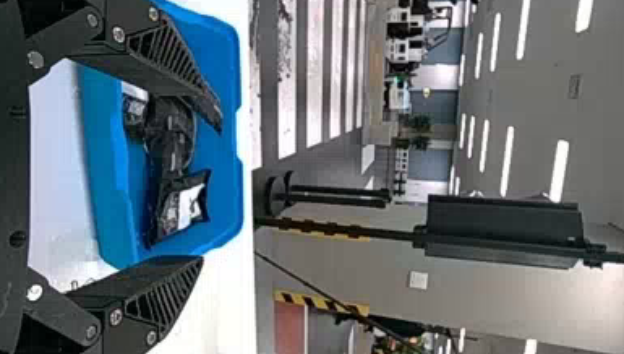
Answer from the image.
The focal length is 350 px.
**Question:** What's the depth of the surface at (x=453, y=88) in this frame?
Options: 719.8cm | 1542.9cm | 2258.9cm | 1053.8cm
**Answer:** 1053.8cm

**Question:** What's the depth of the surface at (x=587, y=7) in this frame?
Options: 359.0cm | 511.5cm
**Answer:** 359.0cm

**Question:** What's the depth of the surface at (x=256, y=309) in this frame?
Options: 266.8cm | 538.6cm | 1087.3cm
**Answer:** 266.8cm

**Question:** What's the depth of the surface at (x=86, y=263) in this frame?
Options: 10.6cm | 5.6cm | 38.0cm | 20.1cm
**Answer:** 38.0cm

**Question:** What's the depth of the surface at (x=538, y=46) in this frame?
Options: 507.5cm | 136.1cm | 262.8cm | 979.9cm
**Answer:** 507.5cm

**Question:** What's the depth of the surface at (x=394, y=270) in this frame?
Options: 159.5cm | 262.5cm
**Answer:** 262.5cm

